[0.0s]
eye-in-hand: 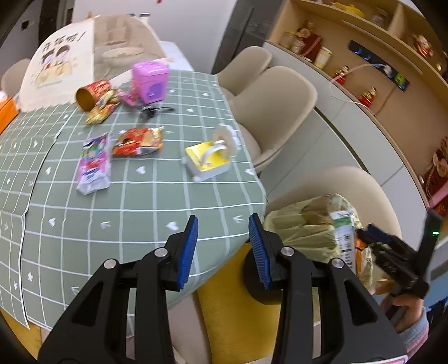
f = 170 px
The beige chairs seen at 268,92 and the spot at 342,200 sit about 72.3 centimeters from each other.
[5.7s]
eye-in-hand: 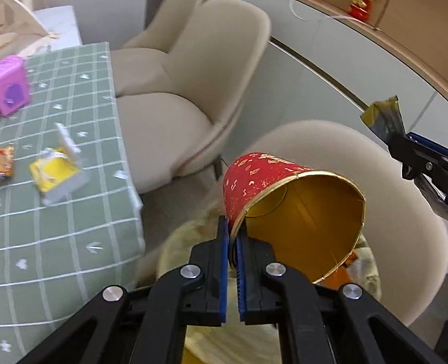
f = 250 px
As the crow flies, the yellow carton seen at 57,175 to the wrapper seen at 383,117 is 33.6 centimeters.
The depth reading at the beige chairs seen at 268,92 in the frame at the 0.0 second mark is 82.3 centimeters.
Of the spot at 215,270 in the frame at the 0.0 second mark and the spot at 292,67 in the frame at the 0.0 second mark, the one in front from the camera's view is the spot at 215,270 in the frame at the 0.0 second mark.
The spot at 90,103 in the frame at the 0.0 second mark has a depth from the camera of 27.7 centimeters.
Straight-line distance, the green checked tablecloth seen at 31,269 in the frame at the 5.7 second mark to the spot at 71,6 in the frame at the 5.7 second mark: 118.9 centimeters.
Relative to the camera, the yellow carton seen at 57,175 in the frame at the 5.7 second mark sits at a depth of 24.9 centimeters.
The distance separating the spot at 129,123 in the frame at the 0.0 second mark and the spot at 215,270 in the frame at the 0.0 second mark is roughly 32.2 centimeters.
